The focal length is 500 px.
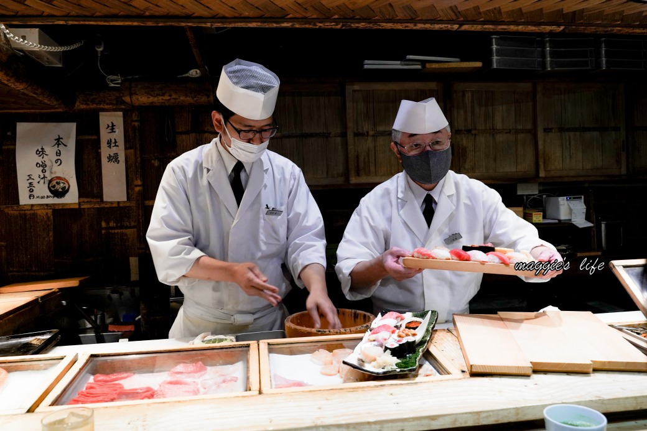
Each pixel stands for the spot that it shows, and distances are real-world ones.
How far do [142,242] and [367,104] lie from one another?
8.55ft

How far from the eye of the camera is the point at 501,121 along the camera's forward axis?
525 centimetres

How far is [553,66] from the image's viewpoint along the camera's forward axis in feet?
15.9

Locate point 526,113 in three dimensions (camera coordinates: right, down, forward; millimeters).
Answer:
(2159, -1084, 5289)

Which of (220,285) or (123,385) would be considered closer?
(123,385)

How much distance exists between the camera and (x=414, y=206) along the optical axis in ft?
9.38

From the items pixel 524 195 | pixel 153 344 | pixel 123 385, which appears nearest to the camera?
pixel 123 385

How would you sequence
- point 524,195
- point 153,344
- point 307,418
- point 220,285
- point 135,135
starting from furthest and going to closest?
1. point 524,195
2. point 135,135
3. point 220,285
4. point 153,344
5. point 307,418

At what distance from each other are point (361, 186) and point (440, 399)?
371cm

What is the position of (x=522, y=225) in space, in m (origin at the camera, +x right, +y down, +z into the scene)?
(1.12, 0.06, 2.80)

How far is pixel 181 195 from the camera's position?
2582 mm

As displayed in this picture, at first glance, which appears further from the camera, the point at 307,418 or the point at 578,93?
the point at 578,93

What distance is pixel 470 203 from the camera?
2883mm

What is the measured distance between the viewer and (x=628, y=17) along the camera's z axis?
259 centimetres

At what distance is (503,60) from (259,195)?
3.23 m

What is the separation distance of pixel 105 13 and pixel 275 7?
2.55 ft

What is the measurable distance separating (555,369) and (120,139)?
180 inches

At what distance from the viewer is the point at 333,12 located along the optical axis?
7.82 ft

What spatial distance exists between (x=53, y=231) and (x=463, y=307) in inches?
165

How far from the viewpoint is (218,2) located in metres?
2.22

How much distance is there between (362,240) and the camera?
279 cm

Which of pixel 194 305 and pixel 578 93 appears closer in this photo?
pixel 194 305

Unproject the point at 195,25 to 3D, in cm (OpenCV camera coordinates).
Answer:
(-63, -93, 244)
